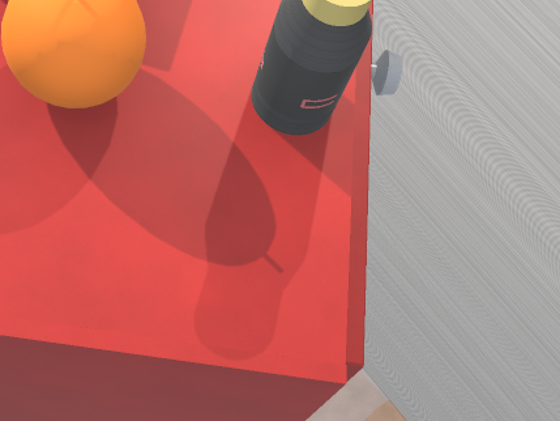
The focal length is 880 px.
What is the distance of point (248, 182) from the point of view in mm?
429

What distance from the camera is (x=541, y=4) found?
0.943 m

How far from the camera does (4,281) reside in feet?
1.249

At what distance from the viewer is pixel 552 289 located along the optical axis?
1.171 meters

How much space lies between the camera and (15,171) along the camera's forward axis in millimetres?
404

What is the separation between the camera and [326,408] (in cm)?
90.5

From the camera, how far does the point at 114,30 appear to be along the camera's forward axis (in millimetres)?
384
